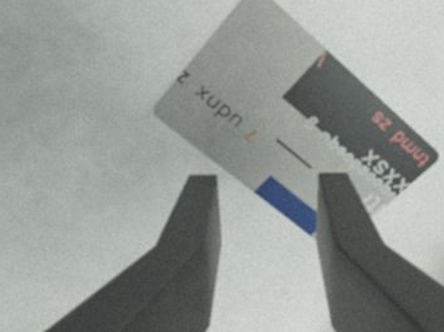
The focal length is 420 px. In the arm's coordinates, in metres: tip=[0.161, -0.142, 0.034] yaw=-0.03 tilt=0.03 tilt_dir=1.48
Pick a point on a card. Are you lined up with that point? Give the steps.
Card: pixel (290, 115)
Spot straight below the gripper: (267, 148)
Offset right in the image ≈ 0.009 m
Offset up in the image ≈ 0.012 m
Image right, in the arm's axes = (cos(yaw), sin(yaw)) = (cos(-0.03), sin(-0.03)) = (1.000, -0.030)
Image up, in the arm's axes = (-sin(yaw), cos(yaw)) = (0.030, 1.000)
Move = offset right × image right + offset up × image up = 0.009 × (1.000, -0.030) + 0.012 × (0.030, 1.000) = (0.009, 0.012) m
Target = tip + move = (0.161, -0.142) + (0.009, 0.012) = (0.170, -0.130) m
Distance to move = √(0.009² + 0.012²) = 0.015 m
Lined up (within 0.02 m)? 0.015 < 0.02, so yes
